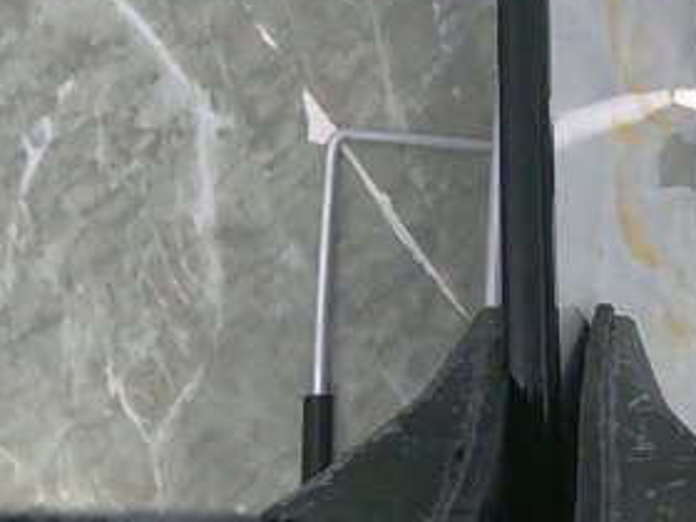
Prompt: If I'm looking through this camera, how far away is the surface at (473, 505)?
Response: 8.4 centimeters.

Prompt: Depth estimate for the surface at (356, 304), please.
Response: 39.3 centimeters.

Prompt: The surface at (287, 108) — depth?
Response: 40.0 centimeters.

Prompt: Compute the depth of the surface at (443, 98) in camera coordinates.
Response: 40.9 centimeters.

